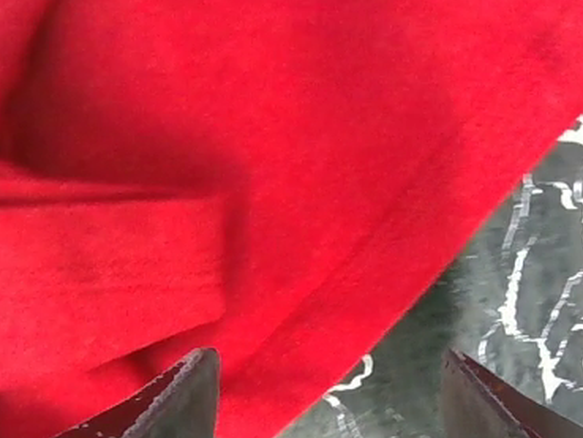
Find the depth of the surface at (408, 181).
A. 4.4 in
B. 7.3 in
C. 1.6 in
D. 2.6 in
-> B.
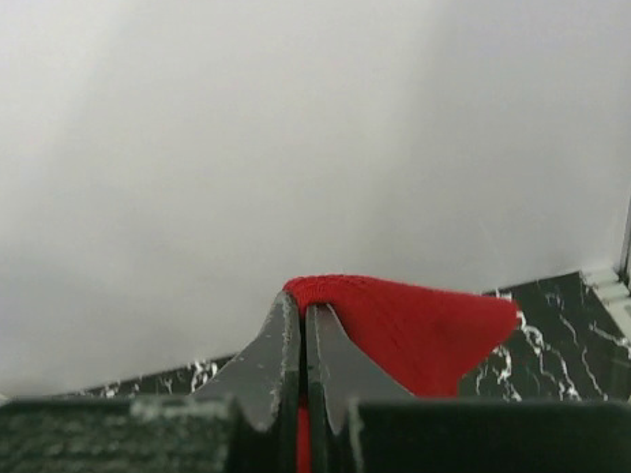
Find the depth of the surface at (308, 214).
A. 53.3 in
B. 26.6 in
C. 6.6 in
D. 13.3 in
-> B.
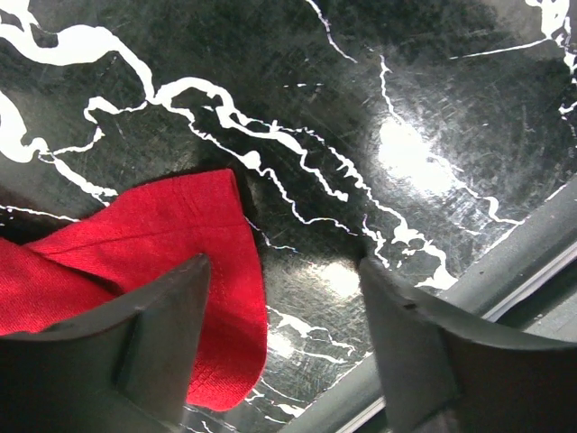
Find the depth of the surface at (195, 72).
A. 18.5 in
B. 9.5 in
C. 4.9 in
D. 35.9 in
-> C.
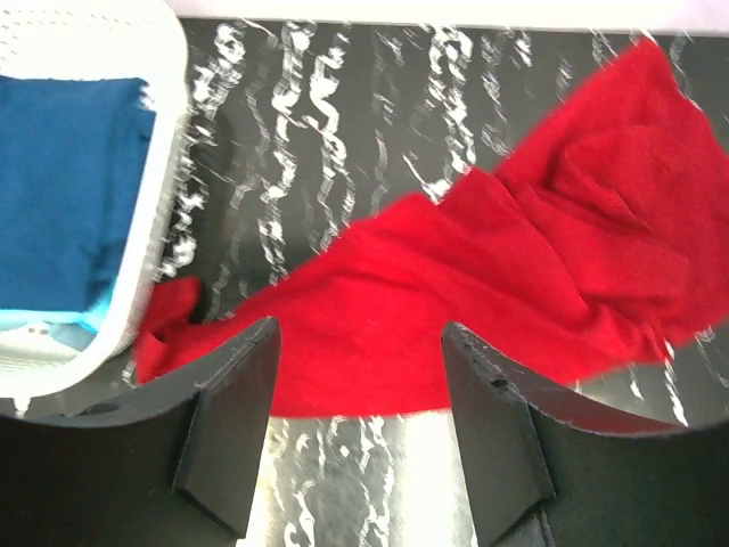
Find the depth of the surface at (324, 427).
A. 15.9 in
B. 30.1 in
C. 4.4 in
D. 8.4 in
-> A.
